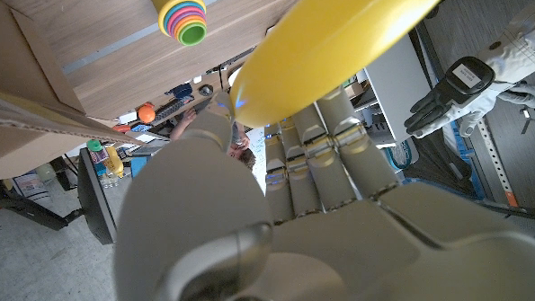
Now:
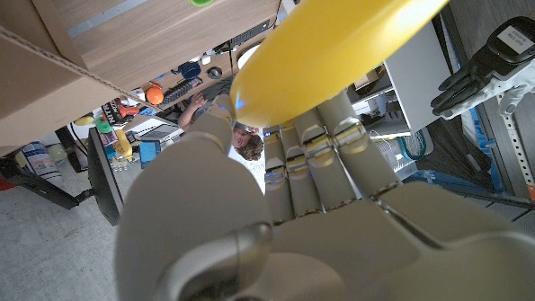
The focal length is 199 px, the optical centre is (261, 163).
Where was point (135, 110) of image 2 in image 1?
[126, 127]
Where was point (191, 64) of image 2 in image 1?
[182, 85]
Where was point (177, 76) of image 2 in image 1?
[169, 96]
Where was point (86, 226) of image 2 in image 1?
[75, 246]
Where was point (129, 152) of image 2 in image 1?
[120, 168]
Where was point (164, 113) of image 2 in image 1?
[156, 129]
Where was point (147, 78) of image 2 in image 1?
[139, 102]
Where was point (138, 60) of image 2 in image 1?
[130, 87]
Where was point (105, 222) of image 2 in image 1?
[94, 240]
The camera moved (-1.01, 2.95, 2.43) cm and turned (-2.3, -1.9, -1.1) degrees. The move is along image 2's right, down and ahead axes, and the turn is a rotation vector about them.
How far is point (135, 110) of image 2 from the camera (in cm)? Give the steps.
Same point in image 1: (126, 127)
Lens distortion: small
With the camera's turn undone = (126, 127) rotated by (2.3, 1.9, 1.1) degrees = (135, 117)
Shift in y = 117 − 110 = 7 px, too small to triangulate
Depth ≈ 106.7 cm
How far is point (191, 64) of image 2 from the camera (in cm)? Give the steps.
Same point in image 1: (182, 85)
Lens distortion: small, but non-square pixels can throw off triangulation
Depth ≈ 79.9 cm
